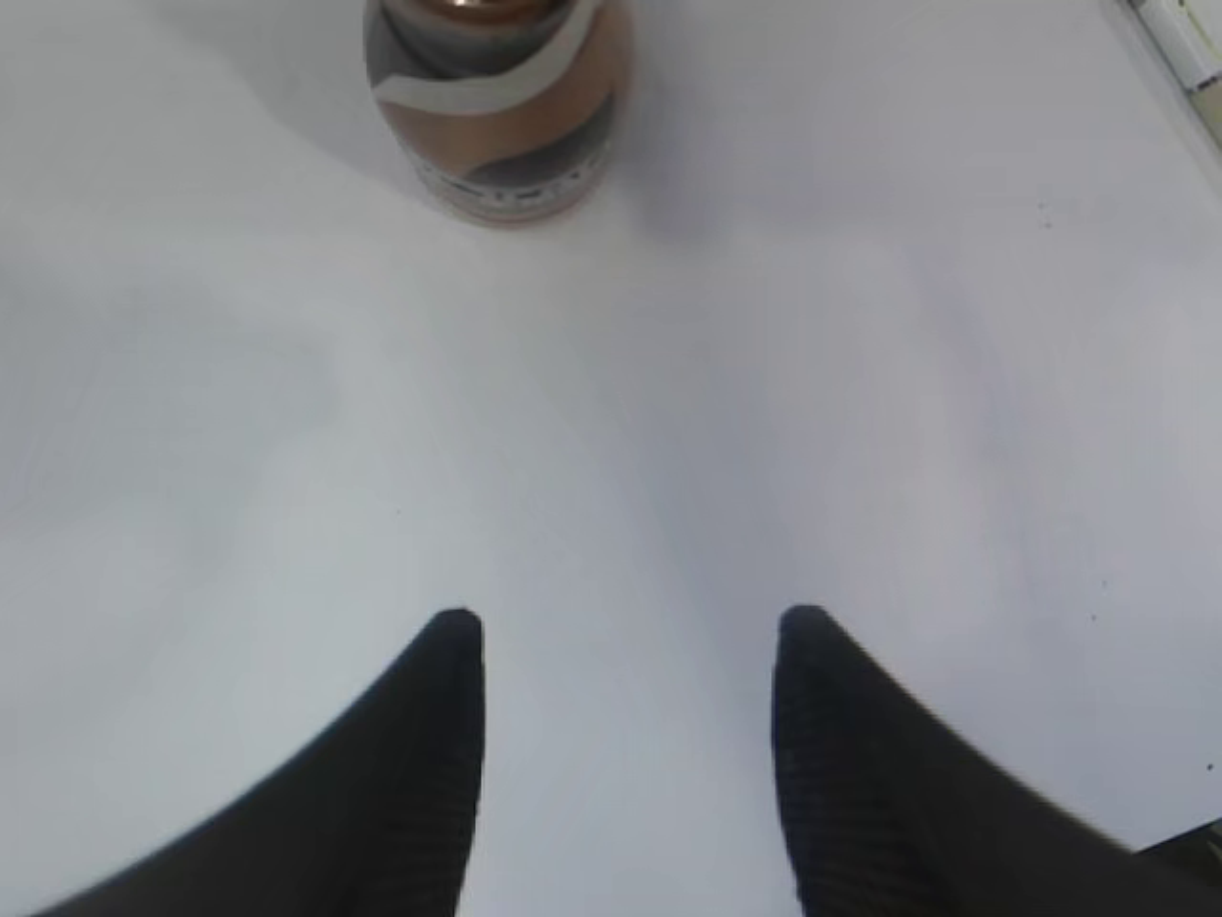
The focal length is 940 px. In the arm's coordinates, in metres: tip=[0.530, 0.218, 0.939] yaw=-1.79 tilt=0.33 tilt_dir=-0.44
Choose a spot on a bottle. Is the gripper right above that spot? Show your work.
Bottle: at (503, 94)
Spot straight below the gripper: (582, 504)
Offset right in the picture ≈ -0.020 m
Offset up in the picture ≈ 0.091 m
Picture right, in the arm's axes = (cos(yaw), sin(yaw)) = (cos(-1.79), sin(-1.79)) = (-0.217, -0.976)
Picture up, in the arm's axes = (-sin(yaw), cos(yaw)) = (0.976, -0.217)
Move = offset right × picture right + offset up × picture up = -0.020 × (-0.217, -0.976) + 0.091 × (0.976, -0.217) = (0.093, 0.000) m
New position = tip + move = (0.530, 0.218) + (0.093, 0.000) = (0.623, 0.218) m
Distance to move = √(0.093² + 0.000²) = 0.093 m
Lined up (within 0.02 m)? 0.093 ≥ 0.02, so no
